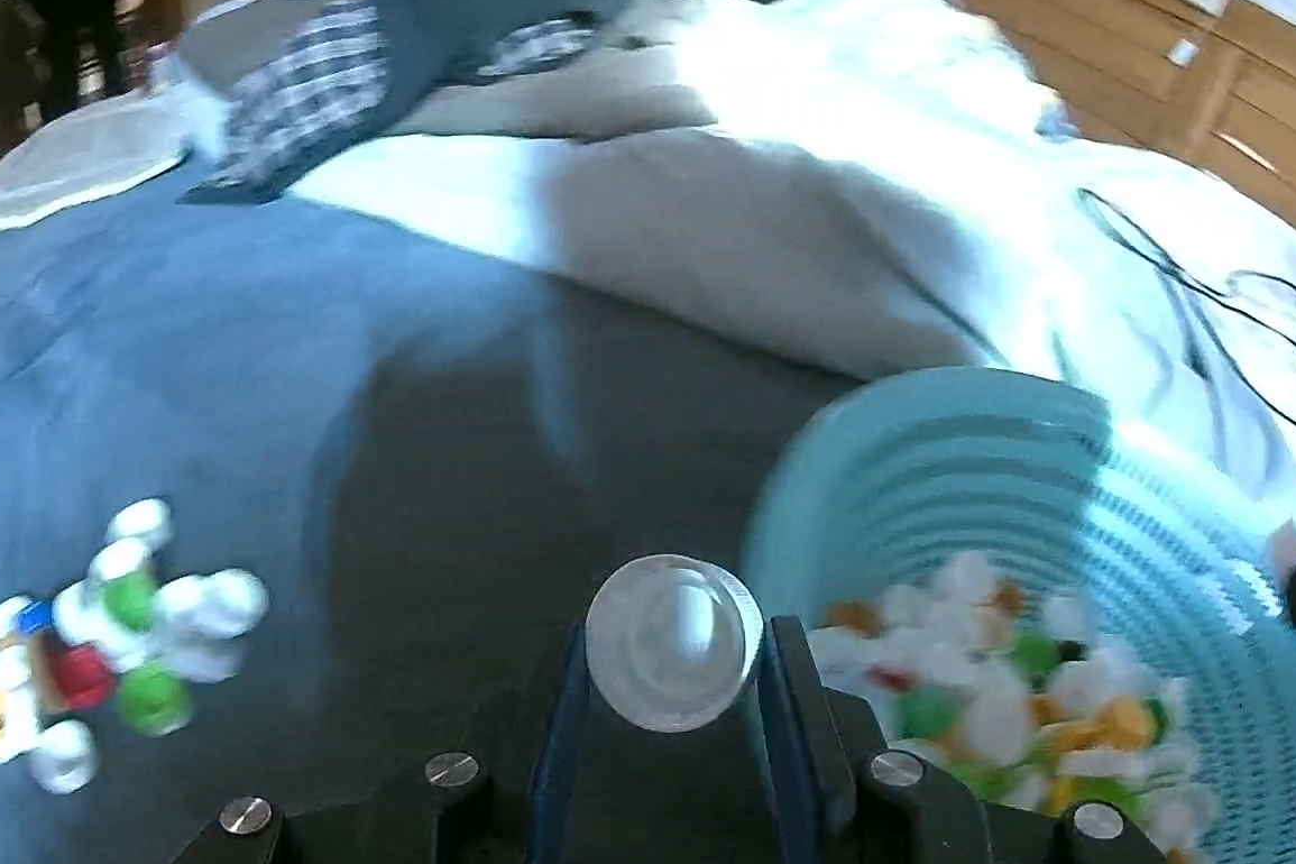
Work out how far the turquoise perforated basket is from the camera's viewpoint. I need it in centimetres. Digits only.

35

will need to grip the white cap near (x=673, y=631), how wide is it
I need it in centimetres. Digits only.

3

Report the depth value at the white cap near (x=673, y=631). I need it in centimetres. Digits only.

12

How far apart are the white cap near (x=673, y=631) and the turquoise perforated basket near (x=917, y=469) in real space, point to point in centimetres? Digits only.

27

